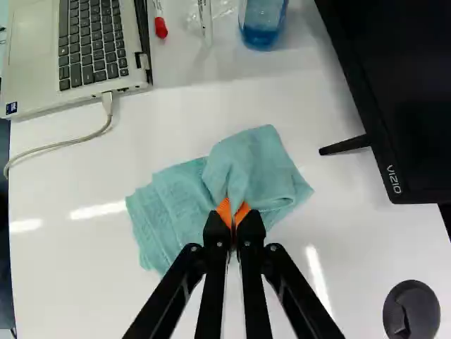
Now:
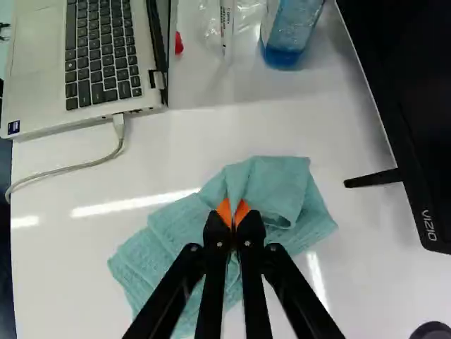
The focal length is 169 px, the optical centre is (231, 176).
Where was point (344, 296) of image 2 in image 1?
[321, 253]
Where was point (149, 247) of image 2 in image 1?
[136, 209]
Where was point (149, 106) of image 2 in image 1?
[135, 85]
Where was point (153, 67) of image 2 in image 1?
[139, 50]
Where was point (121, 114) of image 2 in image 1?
[109, 93]
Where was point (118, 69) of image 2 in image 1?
[106, 52]
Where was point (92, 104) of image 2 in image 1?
[83, 84]
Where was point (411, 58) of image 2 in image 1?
[368, 26]
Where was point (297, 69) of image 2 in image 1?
[274, 48]
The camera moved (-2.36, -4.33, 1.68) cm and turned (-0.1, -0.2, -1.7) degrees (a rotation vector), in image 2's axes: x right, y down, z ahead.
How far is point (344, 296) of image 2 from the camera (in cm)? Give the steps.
Same point in image 1: (321, 253)
Lens distortion: small
Corrected for the turn = (321, 253) rotated by (0.1, 0.2, 1.7) degrees = (319, 255)
Shift in y = 255 - 296 = -41 px
Pixels from centre = 255 - 176 = 79 px
Depth = (focal length * move down - pixels from centre * move ahead) / shift = (169 * (-4.33) - 79 * 1.68) / (-41) = (-731.77 - 132.72) / (-41) = -864.49 / (-41) = 21.1 cm
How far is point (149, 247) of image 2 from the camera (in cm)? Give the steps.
Same point in image 1: (136, 209)
Lens distortion: small
Corrected for the turn = (136, 209) rotated by (0.1, 0.2, 1.7) degrees = (136, 206)
Shift in y = 206 - 247 = -41 px
Pixels from centre = 206 - 176 = 30 px
Depth = (focal length * move down - pixels from centre * move ahead) / shift = (169 * (-4.33) - 30 * 1.68) / (-41) = (-731.77 - 50.4) / (-41) = -782.17 / (-41) = 19.1 cm
